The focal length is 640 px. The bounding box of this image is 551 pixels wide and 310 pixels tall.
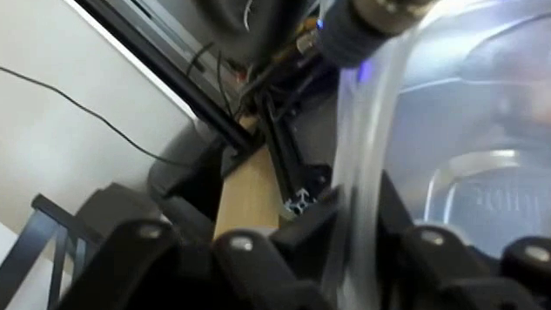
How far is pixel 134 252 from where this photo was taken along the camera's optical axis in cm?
12.0

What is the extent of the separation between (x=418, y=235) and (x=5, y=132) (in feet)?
8.164

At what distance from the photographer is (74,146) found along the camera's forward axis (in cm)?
244.8

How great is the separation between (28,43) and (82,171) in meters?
0.527

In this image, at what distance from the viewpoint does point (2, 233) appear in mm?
2424

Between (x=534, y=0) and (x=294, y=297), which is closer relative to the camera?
(x=294, y=297)

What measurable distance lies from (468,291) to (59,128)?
2.476 metres

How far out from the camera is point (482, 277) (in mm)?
119

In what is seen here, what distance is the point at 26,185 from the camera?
2.447 m

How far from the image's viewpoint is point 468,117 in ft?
0.694

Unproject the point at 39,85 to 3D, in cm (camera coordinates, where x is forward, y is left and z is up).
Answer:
(237.4, 89.2, 26.1)

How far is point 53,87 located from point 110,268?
2441 millimetres

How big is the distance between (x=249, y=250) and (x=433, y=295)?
3.5 centimetres

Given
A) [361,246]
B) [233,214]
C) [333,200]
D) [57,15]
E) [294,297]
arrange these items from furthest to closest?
[57,15]
[233,214]
[333,200]
[361,246]
[294,297]

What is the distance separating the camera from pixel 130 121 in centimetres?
250.2

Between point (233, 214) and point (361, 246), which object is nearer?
point (361, 246)

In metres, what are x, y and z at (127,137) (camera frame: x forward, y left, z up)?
(2.494, 0.585, 0.070)

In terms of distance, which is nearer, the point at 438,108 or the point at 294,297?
the point at 294,297

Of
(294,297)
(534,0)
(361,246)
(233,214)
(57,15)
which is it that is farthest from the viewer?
(57,15)

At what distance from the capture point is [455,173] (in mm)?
213

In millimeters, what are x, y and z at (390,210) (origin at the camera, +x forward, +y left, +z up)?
(150, -27, -13)

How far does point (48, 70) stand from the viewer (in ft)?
7.822

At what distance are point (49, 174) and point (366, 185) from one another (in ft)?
8.110
